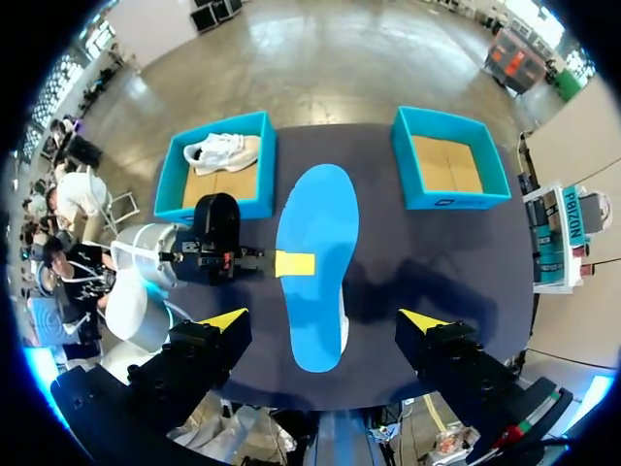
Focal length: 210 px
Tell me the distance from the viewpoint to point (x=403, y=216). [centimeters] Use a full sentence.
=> Relative to the camera, point (x=403, y=216) sits at a depth of 59 cm.
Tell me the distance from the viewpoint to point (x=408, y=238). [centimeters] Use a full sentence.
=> Relative to the camera, point (x=408, y=238) sits at a depth of 58 cm.
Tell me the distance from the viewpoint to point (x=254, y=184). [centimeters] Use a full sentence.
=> Relative to the camera, point (x=254, y=184) sits at a depth of 61 cm.
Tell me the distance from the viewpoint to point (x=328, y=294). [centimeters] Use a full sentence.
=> Relative to the camera, point (x=328, y=294) sits at a depth of 21 cm.
